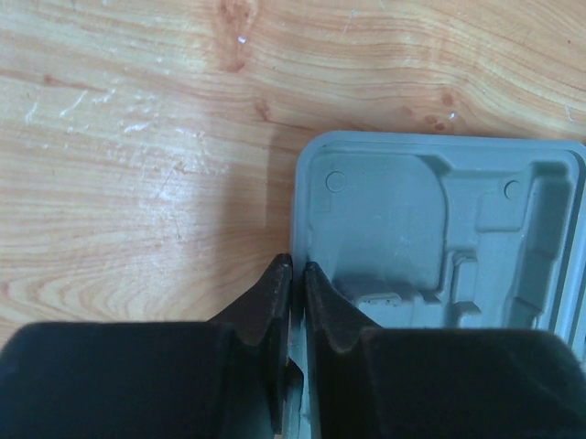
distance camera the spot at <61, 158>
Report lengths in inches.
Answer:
About 5.2 inches from the camera.
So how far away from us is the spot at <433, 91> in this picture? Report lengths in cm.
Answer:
14.8 centimetres or so.
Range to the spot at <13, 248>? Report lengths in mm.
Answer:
136 millimetres.
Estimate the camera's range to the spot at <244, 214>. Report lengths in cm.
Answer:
Around 14.7 centimetres.
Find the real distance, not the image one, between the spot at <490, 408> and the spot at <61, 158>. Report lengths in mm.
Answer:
The distance is about 151 millimetres.
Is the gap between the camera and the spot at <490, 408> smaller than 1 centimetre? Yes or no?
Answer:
No.
